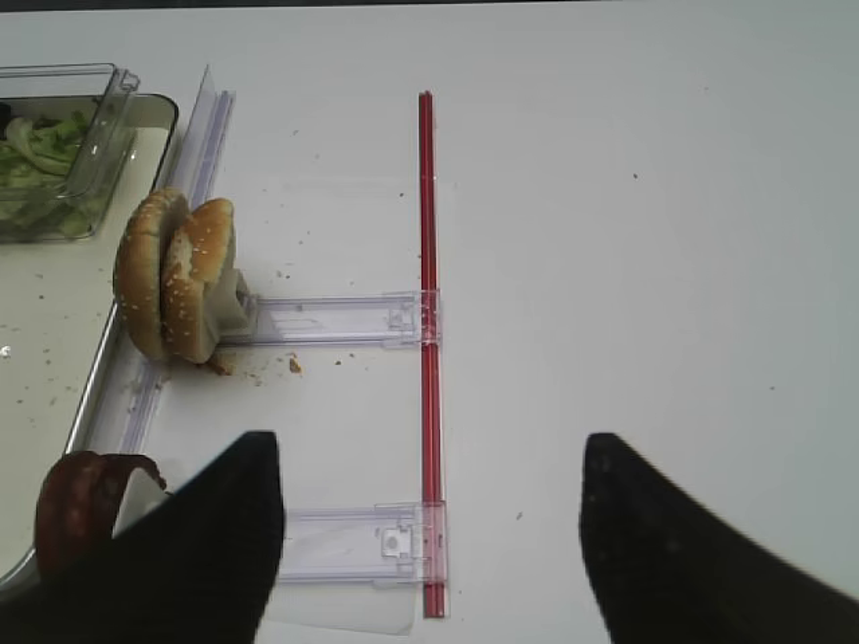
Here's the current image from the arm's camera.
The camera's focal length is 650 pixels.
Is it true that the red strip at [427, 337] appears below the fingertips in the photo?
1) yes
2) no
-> 2
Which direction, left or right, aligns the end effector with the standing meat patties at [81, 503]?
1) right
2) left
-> 2
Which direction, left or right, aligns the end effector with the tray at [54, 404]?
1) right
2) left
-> 2
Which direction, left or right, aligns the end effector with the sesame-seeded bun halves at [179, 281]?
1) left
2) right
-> 1
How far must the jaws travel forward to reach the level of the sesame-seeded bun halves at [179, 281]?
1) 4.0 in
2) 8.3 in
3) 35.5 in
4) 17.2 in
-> 2
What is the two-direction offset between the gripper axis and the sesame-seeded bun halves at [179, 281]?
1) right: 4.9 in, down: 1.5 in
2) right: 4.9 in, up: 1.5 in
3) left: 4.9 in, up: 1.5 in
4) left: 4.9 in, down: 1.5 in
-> 4
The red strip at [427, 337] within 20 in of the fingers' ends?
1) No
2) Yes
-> 2
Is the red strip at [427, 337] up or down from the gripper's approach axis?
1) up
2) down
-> 2
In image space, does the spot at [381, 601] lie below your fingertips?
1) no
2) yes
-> 2
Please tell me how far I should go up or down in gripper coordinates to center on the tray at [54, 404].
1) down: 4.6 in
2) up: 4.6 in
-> 1
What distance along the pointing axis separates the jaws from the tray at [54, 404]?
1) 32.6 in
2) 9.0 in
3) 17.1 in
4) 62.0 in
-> 2
